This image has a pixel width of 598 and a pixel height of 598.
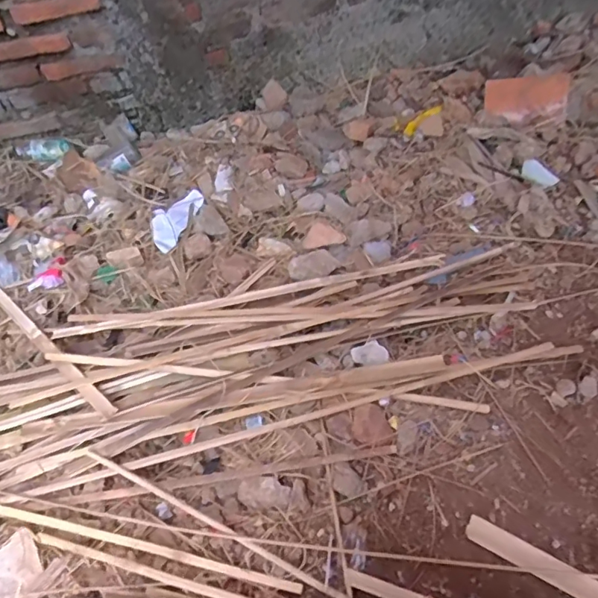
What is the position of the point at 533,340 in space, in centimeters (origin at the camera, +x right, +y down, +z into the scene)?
(43.9, 7.7, 96.0)

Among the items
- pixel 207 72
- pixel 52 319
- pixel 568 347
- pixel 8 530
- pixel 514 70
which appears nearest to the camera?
pixel 8 530

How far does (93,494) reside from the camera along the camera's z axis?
0.83 metres

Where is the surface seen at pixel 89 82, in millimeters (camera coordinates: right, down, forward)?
(-550, -567, 1343)

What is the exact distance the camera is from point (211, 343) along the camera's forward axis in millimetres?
938

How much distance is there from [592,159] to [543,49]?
654 mm

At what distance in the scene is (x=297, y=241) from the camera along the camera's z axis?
1.13 m

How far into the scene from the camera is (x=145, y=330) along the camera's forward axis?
1015mm

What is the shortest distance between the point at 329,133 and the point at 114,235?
0.62 meters

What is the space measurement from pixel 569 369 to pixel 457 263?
29.1 centimetres

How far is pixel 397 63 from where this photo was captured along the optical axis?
153.8 cm

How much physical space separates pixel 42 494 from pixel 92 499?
0.260ft

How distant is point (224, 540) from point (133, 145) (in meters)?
1.06

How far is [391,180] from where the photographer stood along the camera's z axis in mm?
1200

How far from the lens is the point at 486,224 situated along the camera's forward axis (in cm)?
113.2

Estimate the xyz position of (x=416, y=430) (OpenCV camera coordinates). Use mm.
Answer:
(195, 219, 852)

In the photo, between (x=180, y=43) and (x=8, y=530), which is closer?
(x=8, y=530)

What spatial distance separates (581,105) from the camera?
1.29 meters

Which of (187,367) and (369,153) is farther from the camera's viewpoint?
(369,153)

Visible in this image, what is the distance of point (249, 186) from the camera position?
1.25 metres

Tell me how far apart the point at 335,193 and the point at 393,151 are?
0.696 ft

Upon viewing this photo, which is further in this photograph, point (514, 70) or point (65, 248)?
point (514, 70)

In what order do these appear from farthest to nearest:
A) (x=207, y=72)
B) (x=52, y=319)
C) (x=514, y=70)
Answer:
1. (x=514, y=70)
2. (x=207, y=72)
3. (x=52, y=319)
